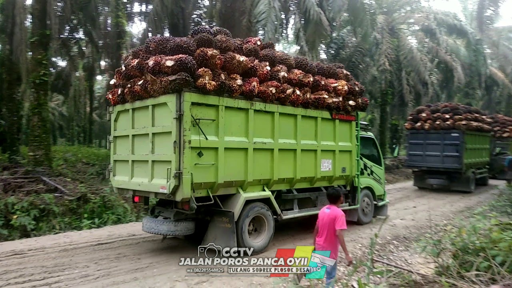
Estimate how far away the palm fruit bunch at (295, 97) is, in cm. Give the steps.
Opposite edges: (297, 88), (291, 106)
Physical size ≈ 32.9 cm
Size in pixels = √((297 − 291)² + (106 − 88)²) = 19 px
Focal length ≈ 360 px
Depth = focal length × physical size ÷ size in pixels = 360 × 32.9 ÷ 19 = 623.4 cm
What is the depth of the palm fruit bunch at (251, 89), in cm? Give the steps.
Opposite edges: (251, 77), (251, 99)
Physical size ≈ 34.7 cm
Size in pixels = 99 − 77 = 22 px
Depth = focal length × physical size ÷ size in pixels = 360 × 34.7 ÷ 22 = 567.8 cm
